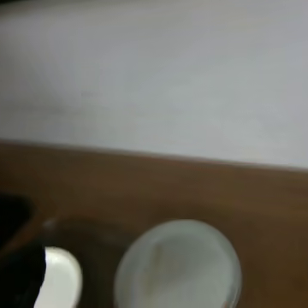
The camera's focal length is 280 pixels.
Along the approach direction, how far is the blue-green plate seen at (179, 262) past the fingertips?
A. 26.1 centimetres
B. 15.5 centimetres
A
